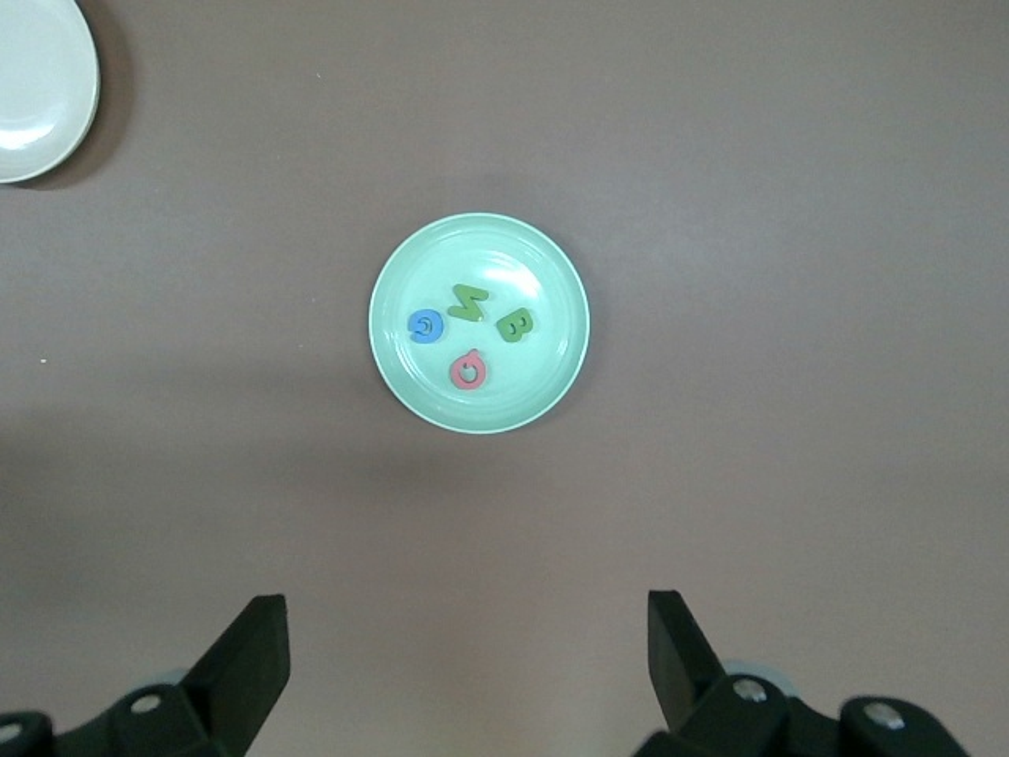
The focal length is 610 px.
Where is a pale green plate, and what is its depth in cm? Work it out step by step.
Location: (478, 316)
Edges: (369, 323), (588, 323)
Size in pixels = 588 − 369 = 219 px
Real size ≈ 19.9 cm
Distance = focal length × real size / size in pixels = 610 × 19.9 / 219 = 55.4 cm
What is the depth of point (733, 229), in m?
0.559
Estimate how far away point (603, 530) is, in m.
0.600
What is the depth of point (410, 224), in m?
0.564
